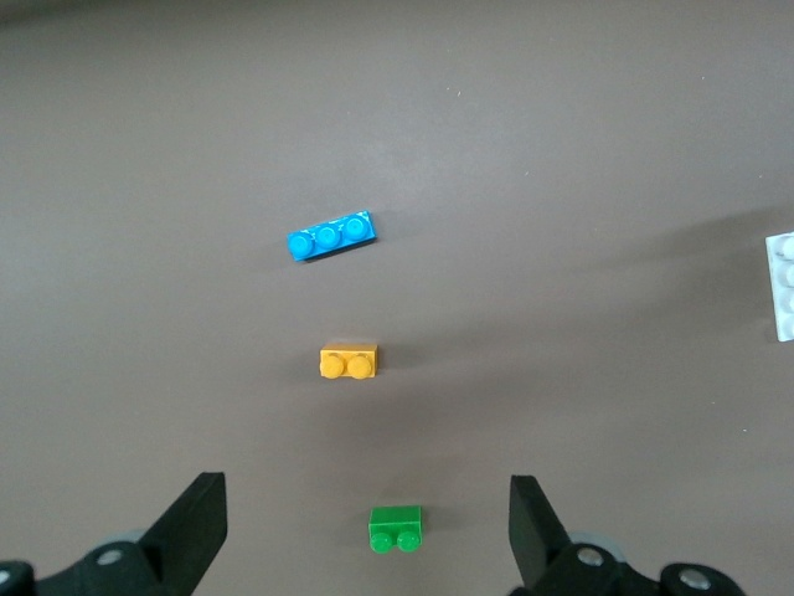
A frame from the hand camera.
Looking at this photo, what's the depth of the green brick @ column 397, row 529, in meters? Roughly 0.575m from the viewpoint.
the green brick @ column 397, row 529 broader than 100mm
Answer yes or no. no
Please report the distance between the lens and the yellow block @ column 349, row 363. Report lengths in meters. 0.545m from the camera.
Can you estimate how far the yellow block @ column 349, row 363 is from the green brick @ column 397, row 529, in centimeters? They're about 21.3cm apart.
